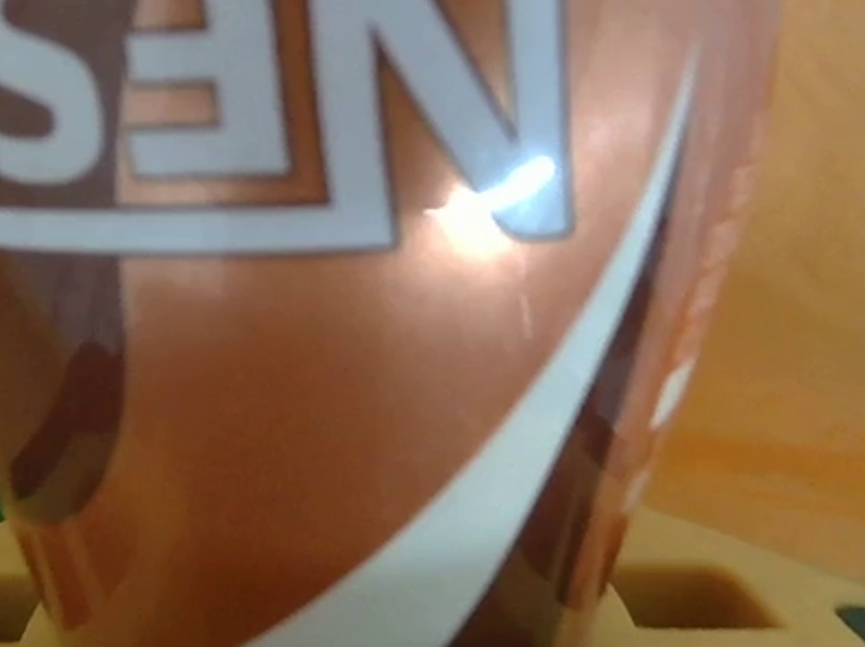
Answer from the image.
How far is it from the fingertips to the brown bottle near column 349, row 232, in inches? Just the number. 2.2
